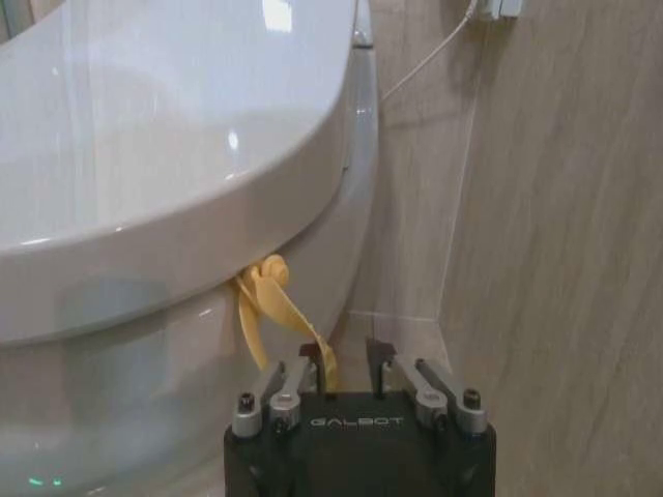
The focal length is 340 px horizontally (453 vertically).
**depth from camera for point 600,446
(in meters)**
The depth is 0.313 metres.

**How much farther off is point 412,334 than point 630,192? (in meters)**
Roughly 0.500 metres farther from the camera.

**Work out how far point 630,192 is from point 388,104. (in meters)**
Around 0.490 metres.

